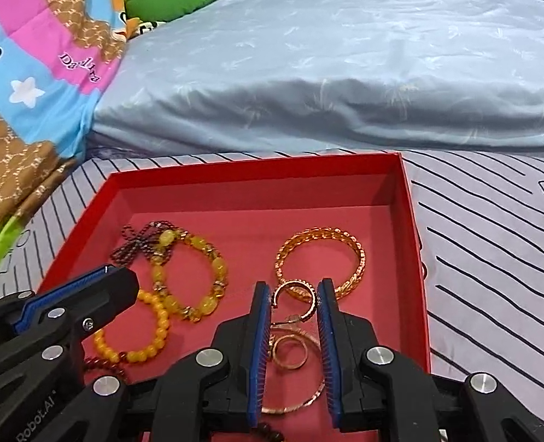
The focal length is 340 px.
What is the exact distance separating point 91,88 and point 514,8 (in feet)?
2.94

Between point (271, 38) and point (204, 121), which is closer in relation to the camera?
point (204, 121)

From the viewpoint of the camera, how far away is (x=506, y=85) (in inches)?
11.53

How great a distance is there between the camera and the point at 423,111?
0.33m

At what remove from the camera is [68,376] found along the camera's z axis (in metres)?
0.07

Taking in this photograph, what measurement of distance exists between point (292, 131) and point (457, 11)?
0.46m

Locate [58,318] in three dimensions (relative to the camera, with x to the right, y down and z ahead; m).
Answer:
(-0.071, 0.032, 0.093)

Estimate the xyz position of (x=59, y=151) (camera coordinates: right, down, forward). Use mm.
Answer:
(-313, -97, 418)

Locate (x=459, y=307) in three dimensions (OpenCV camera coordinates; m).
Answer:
(0.111, 0.053, 0.177)

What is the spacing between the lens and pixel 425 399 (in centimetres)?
6.0

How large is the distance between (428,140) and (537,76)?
178mm

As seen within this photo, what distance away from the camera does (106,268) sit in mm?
140

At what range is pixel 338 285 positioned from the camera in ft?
0.69

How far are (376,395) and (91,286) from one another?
0.11 m

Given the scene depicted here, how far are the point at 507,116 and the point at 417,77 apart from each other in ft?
0.37

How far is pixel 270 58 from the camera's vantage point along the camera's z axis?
0.42 meters

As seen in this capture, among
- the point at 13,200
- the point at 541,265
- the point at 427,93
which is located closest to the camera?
the point at 541,265

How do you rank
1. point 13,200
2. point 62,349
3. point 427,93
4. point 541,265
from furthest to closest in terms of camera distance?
point 13,200
point 427,93
point 541,265
point 62,349

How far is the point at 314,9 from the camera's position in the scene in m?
0.59

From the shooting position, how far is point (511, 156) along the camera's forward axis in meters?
0.25

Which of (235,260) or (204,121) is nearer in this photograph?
(235,260)

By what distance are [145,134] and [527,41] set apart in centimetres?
61.8

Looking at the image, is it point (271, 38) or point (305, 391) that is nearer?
point (305, 391)
